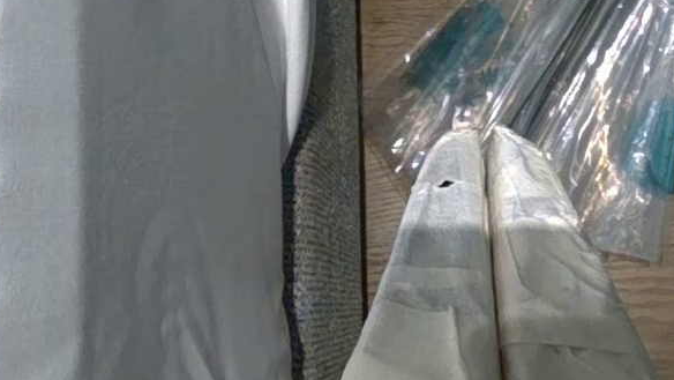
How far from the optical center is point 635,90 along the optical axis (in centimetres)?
62.7

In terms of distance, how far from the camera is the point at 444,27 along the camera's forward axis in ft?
2.239

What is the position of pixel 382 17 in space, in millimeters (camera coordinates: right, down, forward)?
(45, -169, 733)

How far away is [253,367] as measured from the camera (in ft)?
0.919

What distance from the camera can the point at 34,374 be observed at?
156 millimetres

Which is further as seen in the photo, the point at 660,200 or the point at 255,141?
the point at 660,200

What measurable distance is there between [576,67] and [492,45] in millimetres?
75

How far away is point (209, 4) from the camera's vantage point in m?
0.244

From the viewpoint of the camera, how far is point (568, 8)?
625 mm

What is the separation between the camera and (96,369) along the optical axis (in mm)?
174

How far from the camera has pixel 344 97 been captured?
51.9 cm

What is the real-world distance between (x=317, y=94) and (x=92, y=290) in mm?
260

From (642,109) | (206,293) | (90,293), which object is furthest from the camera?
(642,109)

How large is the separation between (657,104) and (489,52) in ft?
0.499

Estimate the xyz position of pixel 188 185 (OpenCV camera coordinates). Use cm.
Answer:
(-4.5, -0.1, 23.2)

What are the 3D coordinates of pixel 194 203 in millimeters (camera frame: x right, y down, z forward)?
(-44, 4, 236)

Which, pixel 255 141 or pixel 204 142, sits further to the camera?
pixel 255 141

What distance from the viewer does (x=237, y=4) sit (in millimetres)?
269

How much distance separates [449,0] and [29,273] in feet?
2.050

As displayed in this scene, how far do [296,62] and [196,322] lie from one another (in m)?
0.148

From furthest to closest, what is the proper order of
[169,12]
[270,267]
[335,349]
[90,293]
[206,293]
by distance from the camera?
1. [335,349]
2. [270,267]
3. [206,293]
4. [169,12]
5. [90,293]
